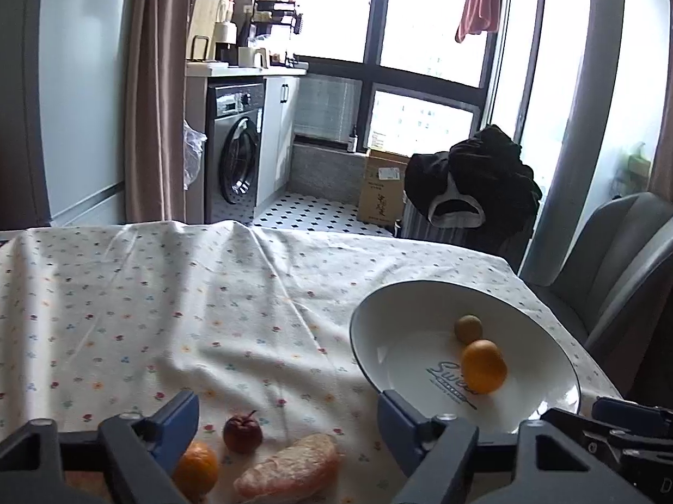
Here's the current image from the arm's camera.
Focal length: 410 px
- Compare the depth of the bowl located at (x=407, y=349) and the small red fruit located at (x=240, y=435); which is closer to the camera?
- The small red fruit.
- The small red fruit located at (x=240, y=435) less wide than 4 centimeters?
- Yes.
